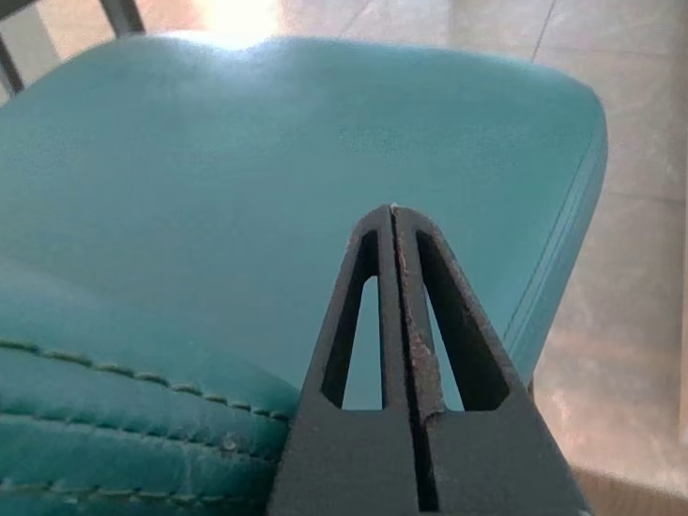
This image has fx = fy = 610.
So how far away from us is point <670, 81> in this picture? 1.48 m
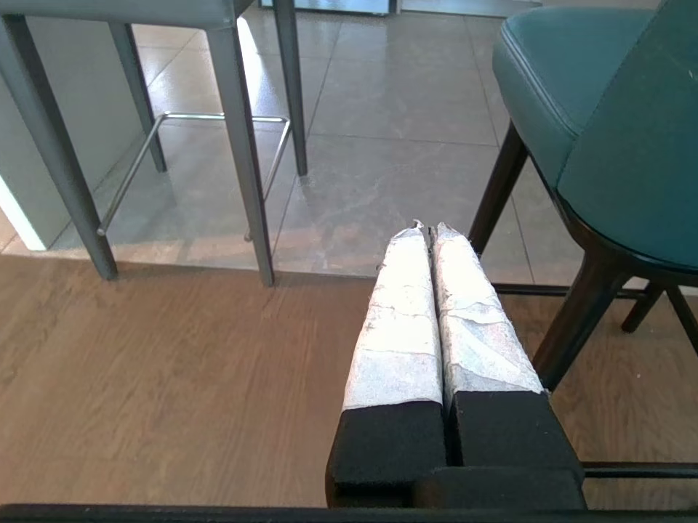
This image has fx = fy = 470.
So how far away from us is point <678, 371> in this picture? 0.88 m
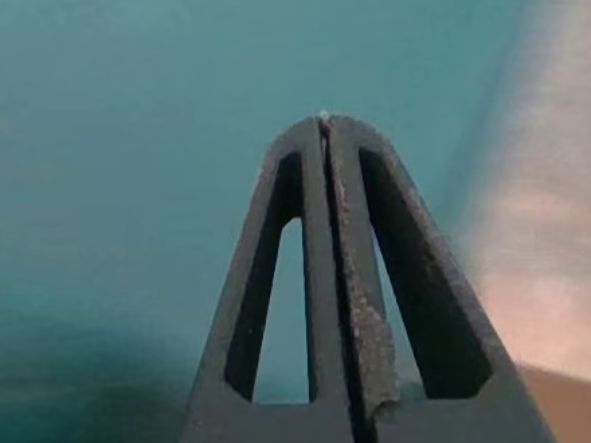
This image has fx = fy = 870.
So how far away from us is point <528, 208> in this picture? 1.01 m
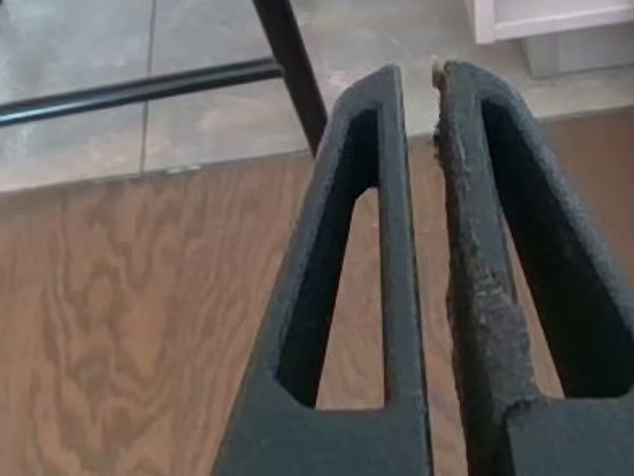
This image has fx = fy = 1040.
So how far away from us is point <73, 173> in this picture? 1.09 m
